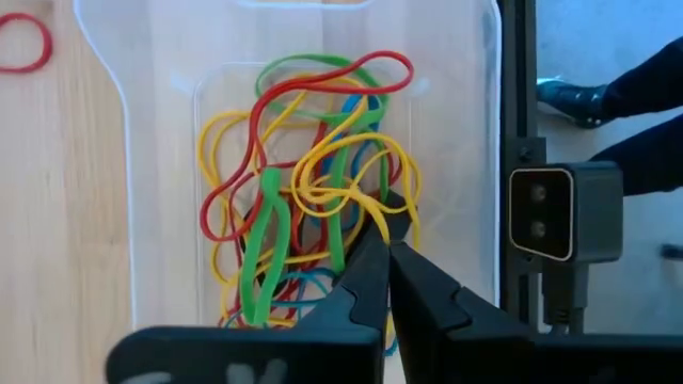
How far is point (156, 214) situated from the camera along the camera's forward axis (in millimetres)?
186

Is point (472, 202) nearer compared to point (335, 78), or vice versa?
point (335, 78)

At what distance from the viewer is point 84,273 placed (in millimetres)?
184

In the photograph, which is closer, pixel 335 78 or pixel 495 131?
pixel 335 78

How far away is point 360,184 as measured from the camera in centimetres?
18.0

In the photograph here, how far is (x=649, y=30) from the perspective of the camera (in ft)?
3.31

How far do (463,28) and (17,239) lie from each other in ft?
0.88

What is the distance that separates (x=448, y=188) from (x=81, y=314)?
0.21 m

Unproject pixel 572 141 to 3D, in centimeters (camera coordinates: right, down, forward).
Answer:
(64.7, -15.6, 97.3)

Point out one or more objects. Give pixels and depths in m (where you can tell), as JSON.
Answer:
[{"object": "bin", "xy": [161, 160], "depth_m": 0.185}, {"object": "yellow band", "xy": [342, 186]}]

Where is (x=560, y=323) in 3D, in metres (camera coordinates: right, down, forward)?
(0.106, 0.063, 0.168)

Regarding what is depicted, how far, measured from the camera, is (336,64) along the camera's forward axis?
18.8 centimetres

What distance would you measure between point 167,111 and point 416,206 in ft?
0.47

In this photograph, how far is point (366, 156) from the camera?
0.18 m

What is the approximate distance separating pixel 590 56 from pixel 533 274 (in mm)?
1109

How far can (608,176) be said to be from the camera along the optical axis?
0.15 m

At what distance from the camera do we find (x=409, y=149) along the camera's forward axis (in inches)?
7.72
